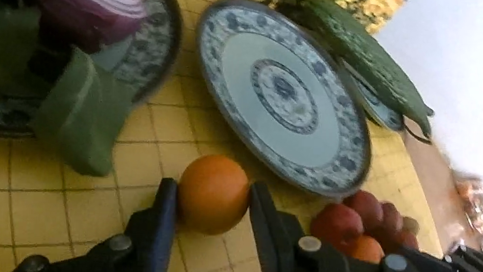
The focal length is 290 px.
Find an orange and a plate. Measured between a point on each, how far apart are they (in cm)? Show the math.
Orange: at (213, 187), depth ≈ 11.0 cm
Plate: at (279, 91), depth ≈ 21.5 cm
Difference in the image plane ≈ 6.8 cm
Depth difference = 21.5 - 11.0 = 10.5 cm
Straight-line distance = √(difference in the image plane² + depth difference²) = √(6.8² + 10.5²) = 12.5 cm
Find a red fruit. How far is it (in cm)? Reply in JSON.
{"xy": [360, 201], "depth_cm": 16.8}
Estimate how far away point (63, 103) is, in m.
0.08
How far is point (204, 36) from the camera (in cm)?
18.6
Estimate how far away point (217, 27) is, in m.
0.21
